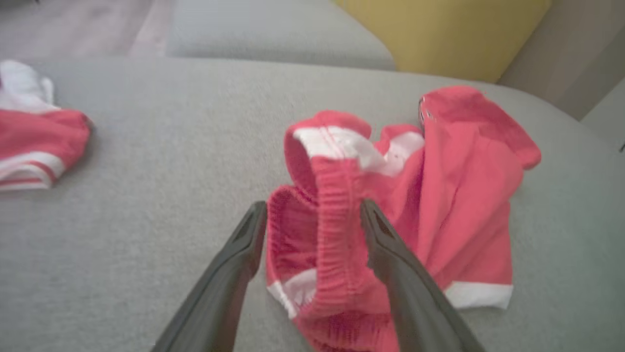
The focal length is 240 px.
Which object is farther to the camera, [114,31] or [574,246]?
[114,31]

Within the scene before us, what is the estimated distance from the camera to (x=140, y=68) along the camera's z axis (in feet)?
0.957

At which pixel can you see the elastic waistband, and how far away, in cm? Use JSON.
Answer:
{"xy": [332, 245], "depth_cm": 10.1}

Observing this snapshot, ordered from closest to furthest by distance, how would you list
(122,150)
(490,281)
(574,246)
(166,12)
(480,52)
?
(490,281) < (122,150) < (574,246) < (480,52) < (166,12)

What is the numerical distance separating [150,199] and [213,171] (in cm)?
4.8

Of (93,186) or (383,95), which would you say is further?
(383,95)

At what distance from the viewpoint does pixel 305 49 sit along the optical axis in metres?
0.548

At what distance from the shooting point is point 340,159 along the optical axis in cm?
10.9

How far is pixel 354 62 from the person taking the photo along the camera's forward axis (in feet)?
1.948

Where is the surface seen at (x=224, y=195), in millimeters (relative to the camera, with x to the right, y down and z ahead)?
(-66, 15, 178)

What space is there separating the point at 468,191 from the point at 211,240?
189 mm

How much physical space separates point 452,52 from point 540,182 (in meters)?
0.470

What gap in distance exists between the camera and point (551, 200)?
0.831 ft

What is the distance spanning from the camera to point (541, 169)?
0.289 m

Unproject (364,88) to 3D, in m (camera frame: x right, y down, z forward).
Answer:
(0.074, -0.125, 0.346)

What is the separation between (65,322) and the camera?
11.3cm

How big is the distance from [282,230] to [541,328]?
20.9cm

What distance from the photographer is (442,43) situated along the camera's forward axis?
59.7 cm
